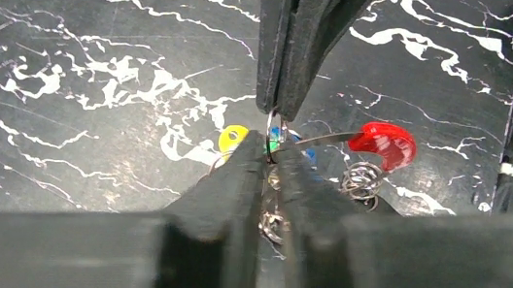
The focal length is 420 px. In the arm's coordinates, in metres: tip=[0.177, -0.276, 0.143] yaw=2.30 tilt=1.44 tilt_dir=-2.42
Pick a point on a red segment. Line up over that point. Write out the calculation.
Red segment: pixel (385, 140)
Where the gripper would land: (267, 227)
Error right in the picture ≈ 0.048 m
Error up in the picture ≈ 0.010 m
Picture right, in the arm's axes = (cos(yaw), sin(yaw)) = (cos(2.30), sin(2.30)) = (-0.666, 0.746)
Picture up, in the arm's axes = (-sin(yaw), cos(yaw)) = (-0.746, -0.666)
Move = error right × picture right + error up × picture up = 0.048 × (-0.666, 0.746) + 0.010 × (-0.746, -0.666) = (-0.039, 0.029) m
New position = tip + move = (0.177, -0.276) + (-0.039, 0.029) = (0.138, -0.247) m
Length of the move = √((-0.039)² + 0.029²) = 0.049 m
Lined up already (within 0.02 m)? 0.049 ≥ 0.02, so no
